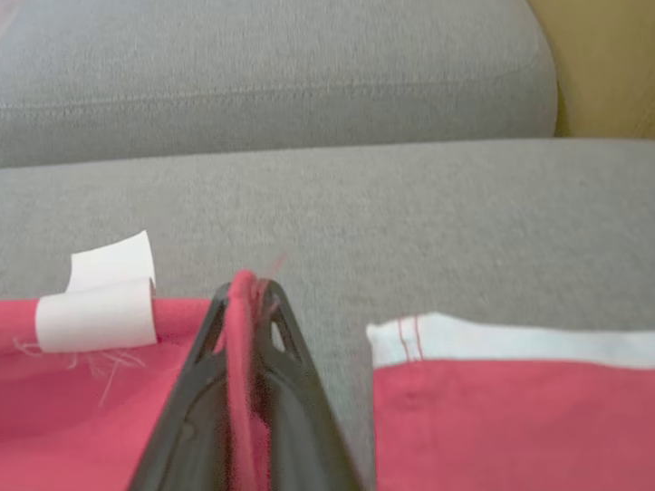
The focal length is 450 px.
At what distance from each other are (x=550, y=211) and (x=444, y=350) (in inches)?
5.22

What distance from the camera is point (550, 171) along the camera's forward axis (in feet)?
0.902

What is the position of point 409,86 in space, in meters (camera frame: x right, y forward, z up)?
(0.063, 0.375, 0.126)

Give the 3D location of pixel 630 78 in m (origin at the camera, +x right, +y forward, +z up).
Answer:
(0.229, 0.385, 0.128)

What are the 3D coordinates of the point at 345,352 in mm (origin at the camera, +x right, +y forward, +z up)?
(7, 180, -43)

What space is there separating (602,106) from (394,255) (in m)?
0.299

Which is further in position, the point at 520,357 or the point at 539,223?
the point at 539,223

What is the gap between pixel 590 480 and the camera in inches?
4.88

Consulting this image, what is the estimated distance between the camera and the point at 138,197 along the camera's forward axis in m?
0.242

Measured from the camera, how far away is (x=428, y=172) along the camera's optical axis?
26.9 centimetres

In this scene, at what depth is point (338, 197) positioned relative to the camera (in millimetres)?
247

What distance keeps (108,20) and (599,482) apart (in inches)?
18.36

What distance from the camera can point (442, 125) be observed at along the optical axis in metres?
0.388

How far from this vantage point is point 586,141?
1.029 ft

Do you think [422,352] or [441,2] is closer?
[422,352]

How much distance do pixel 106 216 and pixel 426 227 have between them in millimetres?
168

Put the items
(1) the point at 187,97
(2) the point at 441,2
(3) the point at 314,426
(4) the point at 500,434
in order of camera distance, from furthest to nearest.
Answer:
(2) the point at 441,2 → (1) the point at 187,97 → (4) the point at 500,434 → (3) the point at 314,426

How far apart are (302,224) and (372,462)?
0.117 m

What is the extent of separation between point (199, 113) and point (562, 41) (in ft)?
1.080

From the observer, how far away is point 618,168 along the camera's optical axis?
0.281m

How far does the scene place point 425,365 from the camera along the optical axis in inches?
5.84

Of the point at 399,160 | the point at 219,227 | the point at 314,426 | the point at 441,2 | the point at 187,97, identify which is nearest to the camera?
the point at 314,426

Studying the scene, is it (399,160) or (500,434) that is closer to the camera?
(500,434)
